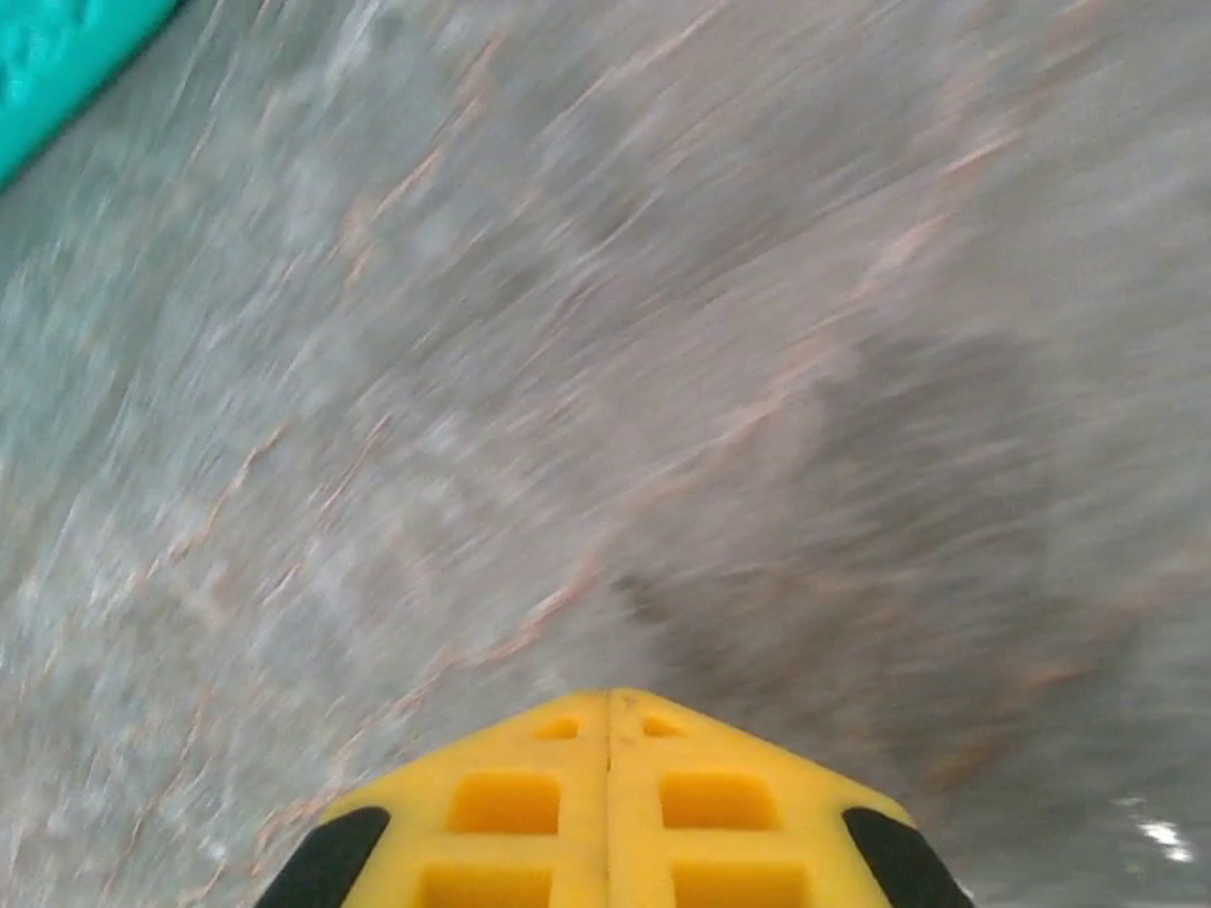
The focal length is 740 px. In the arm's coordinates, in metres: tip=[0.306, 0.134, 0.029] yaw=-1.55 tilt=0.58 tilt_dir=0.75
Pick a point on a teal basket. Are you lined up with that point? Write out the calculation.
Teal basket: pixel (61, 46)
Going straight down, the gripper lands at: (654, 690)
Gap right in the picture: about -0.098 m
Gap up in the picture: about 0.102 m
Picture right, in the arm's axes = (cos(yaw), sin(yaw)) = (cos(-1.55), sin(-1.55)) = (0.021, -1.000)
Picture up, in the arm's axes = (-sin(yaw), cos(yaw)) = (1.000, 0.021)
Move = gap right * picture right + gap up * picture up = -0.098 * (0.021, -1.000) + 0.102 * (1.000, 0.021) = (0.100, 0.100) m
Goal = tip + move = (0.306, 0.134) + (0.100, 0.100) = (0.406, 0.234) m
Distance to move = sqrt(0.100^2 + 0.100^2) = 0.141 m
Lined up (within 0.02 m)? 0.141 >= 0.02, so no
